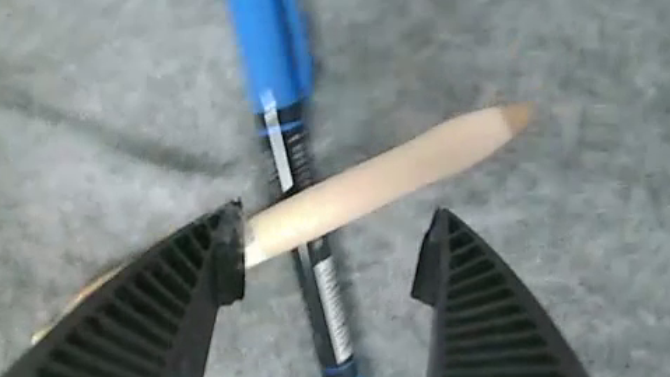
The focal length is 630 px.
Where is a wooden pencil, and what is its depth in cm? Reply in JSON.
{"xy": [393, 168], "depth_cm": 14.1}
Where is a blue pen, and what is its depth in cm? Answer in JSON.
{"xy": [269, 46], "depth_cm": 14.8}
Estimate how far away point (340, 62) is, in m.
0.157
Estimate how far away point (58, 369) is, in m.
0.086
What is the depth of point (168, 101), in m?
0.165
